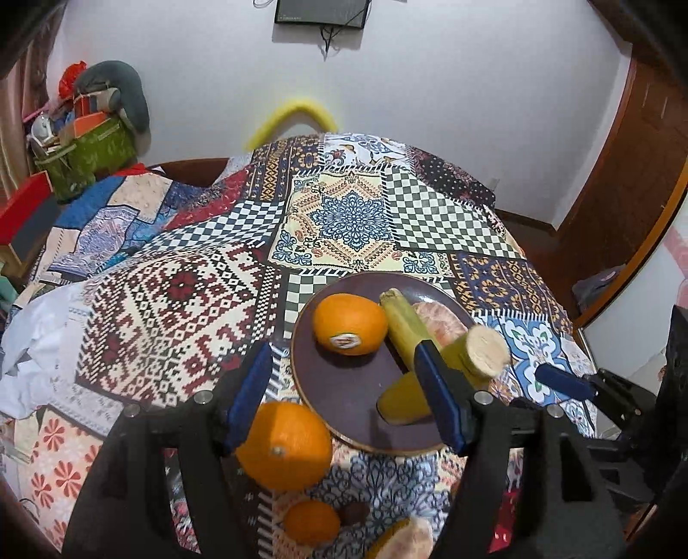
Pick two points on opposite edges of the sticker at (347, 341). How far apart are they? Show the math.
Actual size ≈ 2.4 cm
Edges: (330, 341), (360, 341)
Size in the image = 360 - 330 = 30 px
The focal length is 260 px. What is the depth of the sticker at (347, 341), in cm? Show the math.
Distance = focal length · actual size / size in the image = 260 · 2.4 / 30 = 20.8 cm
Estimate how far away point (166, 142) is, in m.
1.103
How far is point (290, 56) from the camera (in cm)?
90.1
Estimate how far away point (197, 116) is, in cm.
104.0
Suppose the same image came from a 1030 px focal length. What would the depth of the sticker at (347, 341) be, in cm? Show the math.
Distance = focal length · actual size / size in the image = 1030 · 2.4 / 30 = 82.4 cm
